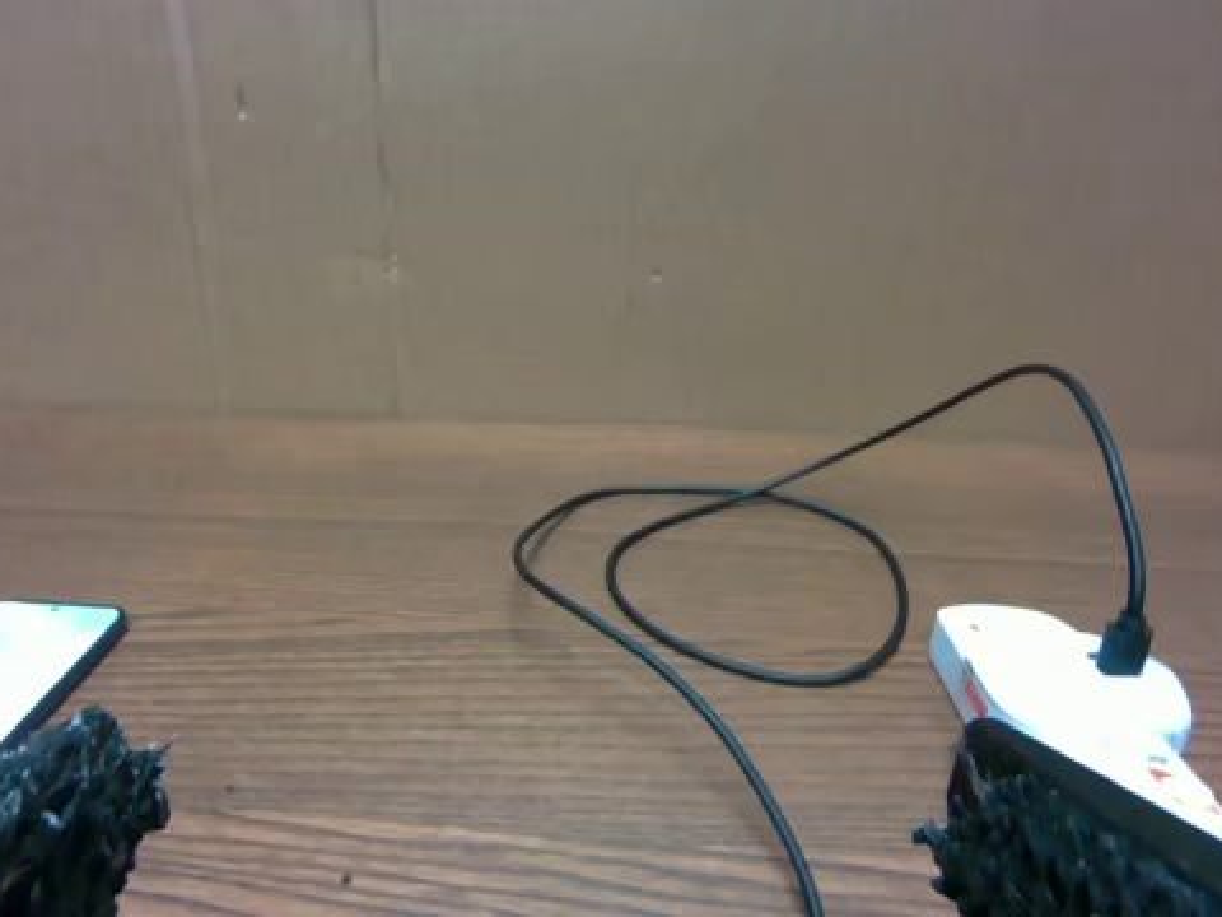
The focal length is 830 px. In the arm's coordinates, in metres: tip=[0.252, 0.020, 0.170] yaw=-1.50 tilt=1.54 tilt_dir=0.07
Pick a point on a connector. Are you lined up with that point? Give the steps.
Connector: pixel (1129, 635)
Going straight down, the gripper lands: below the image
Gap right in the image ~ 0.204 m
Gap up in the image ~ 0.165 m
Image right, in the arm's axes = (cos(yaw), sin(yaw)) = (cos(-1.50), sin(-1.50)) = (0.071, -0.997)
Image up, in the arm's axes = (-sin(yaw), cos(yaw)) = (0.997, 0.071)
Move = gap right * image right + gap up * image up = 0.204 * (0.071, -0.997) + 0.165 * (0.997, 0.071) = (0.179, -0.192) m
Goal = tip + move = (0.252, 0.020) + (0.179, -0.192) = (0.431, -0.172) m
Distance to move = sqrt(0.179**2 + (-0.192)**2) = 0.262 m
Lined up (within 0.02 m)? 0.262 >= 0.02, so no
